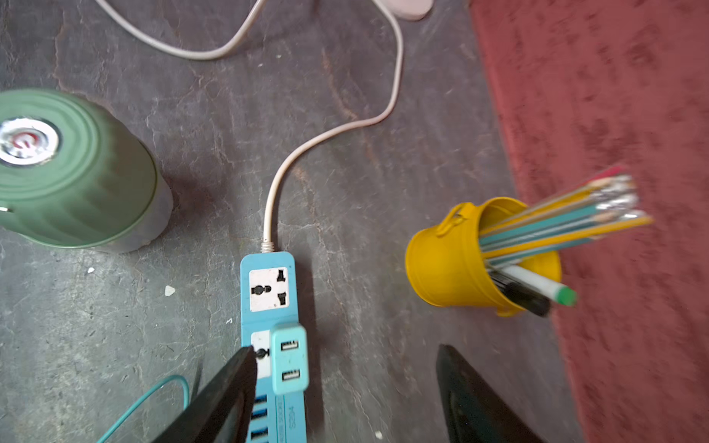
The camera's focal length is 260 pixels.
(1) Tell me the distance from the camera to the surface at <46, 337>. [millimetres]
Solution: 196 millimeters
(2) Of the two, the surface at <356, 38> and the surface at <302, 217>, which one is farther back?
Solution: The surface at <356, 38>
(3) How far is the surface at <205, 322> from where the picture was taken? [millimetres]
Solution: 234 millimeters
(4) Which is the more faraway one, the surface at <603, 248> or the surface at <106, 247>?
Solution: The surface at <603, 248>
(5) Please report the distance between the lens and the surface at <201, 231>. [millimetres]
Solution: 251 millimeters
(6) What's the distance between the surface at <46, 337> and the surface at <201, 231>? [millimetres]
Solution: 131 millimeters
